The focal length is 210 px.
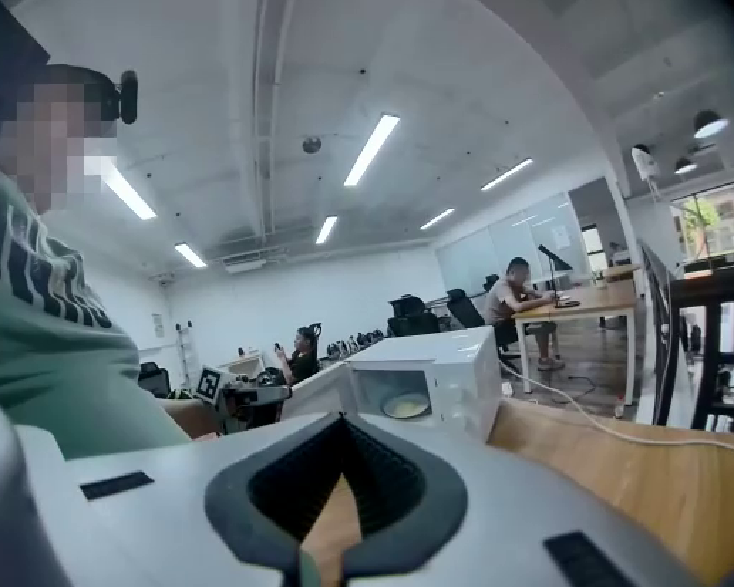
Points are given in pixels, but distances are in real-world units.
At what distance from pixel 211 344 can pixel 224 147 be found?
4.42 metres

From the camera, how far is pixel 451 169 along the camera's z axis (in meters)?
4.61

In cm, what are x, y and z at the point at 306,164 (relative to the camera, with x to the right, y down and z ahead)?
(-94.9, -214.6, 319.9)

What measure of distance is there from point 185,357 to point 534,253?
8.62 meters

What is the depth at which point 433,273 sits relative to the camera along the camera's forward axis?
6740 millimetres

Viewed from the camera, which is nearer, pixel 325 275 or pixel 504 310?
pixel 504 310

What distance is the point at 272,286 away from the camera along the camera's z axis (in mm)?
5163

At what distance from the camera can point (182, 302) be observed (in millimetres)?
4300

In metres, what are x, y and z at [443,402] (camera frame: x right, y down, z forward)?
(0.192, 0.266, 0.481)

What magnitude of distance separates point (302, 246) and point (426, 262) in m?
3.78

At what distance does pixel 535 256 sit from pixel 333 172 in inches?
180.64

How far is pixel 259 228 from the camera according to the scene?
4.16 m

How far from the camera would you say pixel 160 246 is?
3.08 metres

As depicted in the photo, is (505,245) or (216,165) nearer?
(216,165)

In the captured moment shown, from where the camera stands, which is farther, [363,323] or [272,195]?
[363,323]

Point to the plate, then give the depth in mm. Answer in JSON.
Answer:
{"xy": [404, 407], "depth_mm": 661}

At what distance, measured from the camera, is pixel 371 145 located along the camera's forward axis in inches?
83.72

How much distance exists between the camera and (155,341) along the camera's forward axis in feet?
10.68
